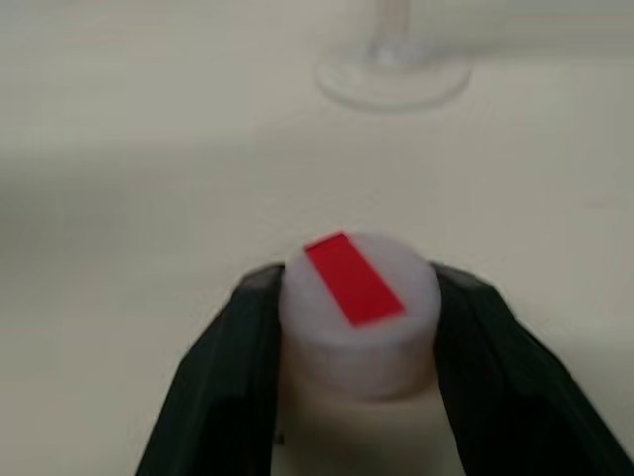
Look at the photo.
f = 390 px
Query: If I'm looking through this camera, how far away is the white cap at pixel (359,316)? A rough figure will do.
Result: ~8 cm.
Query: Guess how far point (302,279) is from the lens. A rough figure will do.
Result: ~9 cm.
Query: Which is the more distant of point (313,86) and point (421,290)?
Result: Point (313,86).
